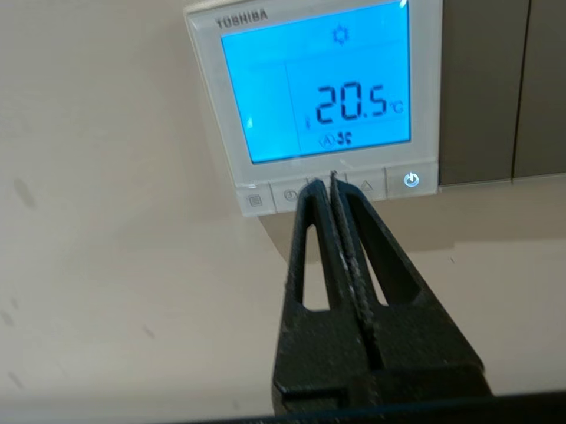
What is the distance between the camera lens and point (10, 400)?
288 millimetres

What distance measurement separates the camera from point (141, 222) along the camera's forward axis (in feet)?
0.63

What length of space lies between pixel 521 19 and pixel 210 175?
131mm

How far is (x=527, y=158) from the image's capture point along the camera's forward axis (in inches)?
5.73

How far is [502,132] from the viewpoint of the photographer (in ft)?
0.47

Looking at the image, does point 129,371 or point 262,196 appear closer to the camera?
point 262,196

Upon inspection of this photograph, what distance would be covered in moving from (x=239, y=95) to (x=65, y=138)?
0.296 feet

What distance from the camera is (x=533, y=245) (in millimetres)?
185

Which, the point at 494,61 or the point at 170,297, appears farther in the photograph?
the point at 170,297

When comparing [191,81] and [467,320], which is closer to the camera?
[191,81]

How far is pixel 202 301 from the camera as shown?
0.716 ft

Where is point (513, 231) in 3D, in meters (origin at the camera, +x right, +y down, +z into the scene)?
(0.110, 0.009, 0.181)

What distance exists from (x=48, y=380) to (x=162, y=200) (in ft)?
0.62

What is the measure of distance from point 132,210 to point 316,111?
106 mm

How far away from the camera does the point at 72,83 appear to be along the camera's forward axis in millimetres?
159

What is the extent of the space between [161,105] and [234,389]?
0.639ft

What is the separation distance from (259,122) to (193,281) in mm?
106

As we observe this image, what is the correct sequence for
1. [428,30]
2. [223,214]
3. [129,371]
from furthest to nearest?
[129,371]
[223,214]
[428,30]

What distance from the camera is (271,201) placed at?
0.16m

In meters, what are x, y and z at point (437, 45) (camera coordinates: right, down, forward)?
(0.051, -0.055, 0.126)

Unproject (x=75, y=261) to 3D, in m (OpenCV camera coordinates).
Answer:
(-0.116, 0.028, 0.210)

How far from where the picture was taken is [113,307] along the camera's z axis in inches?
8.91

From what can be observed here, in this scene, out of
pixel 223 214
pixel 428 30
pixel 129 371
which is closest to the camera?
pixel 428 30
